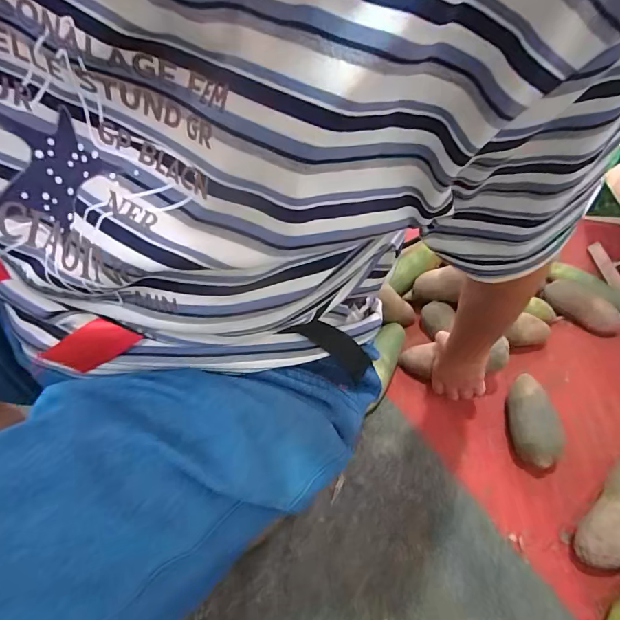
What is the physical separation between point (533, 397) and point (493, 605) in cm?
28.7

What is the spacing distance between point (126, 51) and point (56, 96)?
0.147 ft

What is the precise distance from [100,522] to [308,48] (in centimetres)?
20.4

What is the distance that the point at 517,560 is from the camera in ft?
1.665

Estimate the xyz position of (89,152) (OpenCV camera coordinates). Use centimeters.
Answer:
(-10.0, -7.2, 19.0)

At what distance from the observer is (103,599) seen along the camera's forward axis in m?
0.176

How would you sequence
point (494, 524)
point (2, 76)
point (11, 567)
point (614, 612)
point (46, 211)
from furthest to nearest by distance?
point (494, 524)
point (614, 612)
point (46, 211)
point (2, 76)
point (11, 567)

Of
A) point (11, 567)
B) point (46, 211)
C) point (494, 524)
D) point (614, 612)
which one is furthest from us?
point (494, 524)

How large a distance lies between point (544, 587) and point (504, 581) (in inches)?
1.89

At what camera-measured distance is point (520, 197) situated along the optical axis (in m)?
0.212

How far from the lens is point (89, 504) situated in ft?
0.583

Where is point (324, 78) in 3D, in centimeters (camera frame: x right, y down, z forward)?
(0.5, -7.7, 13.5)

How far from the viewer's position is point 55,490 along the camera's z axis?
0.171 m

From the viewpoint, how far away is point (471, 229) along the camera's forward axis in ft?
0.779

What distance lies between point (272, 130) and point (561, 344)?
0.809 meters

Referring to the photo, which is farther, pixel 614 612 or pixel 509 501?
pixel 509 501

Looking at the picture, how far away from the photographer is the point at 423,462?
1.926ft

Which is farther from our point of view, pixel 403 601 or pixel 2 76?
pixel 403 601

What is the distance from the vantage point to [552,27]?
0.428 ft

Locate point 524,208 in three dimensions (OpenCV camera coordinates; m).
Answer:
(0.118, -0.056, 0.217)

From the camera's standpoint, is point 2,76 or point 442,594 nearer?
point 2,76

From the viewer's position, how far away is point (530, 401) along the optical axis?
60.6 cm

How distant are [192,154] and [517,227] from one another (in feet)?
0.587
